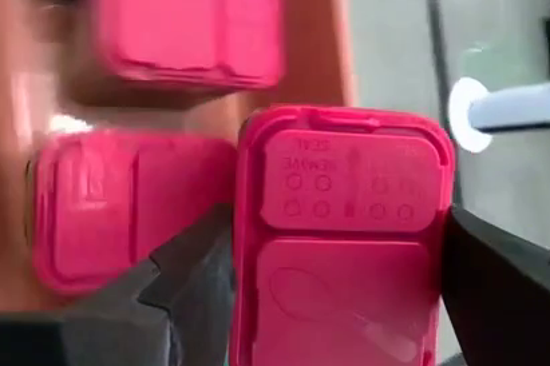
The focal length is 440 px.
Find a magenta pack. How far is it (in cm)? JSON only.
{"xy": [344, 176], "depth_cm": 8.7}
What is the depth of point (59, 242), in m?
0.114
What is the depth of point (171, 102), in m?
0.177
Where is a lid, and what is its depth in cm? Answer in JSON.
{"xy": [186, 11], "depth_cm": 14.3}
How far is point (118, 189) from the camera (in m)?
0.122
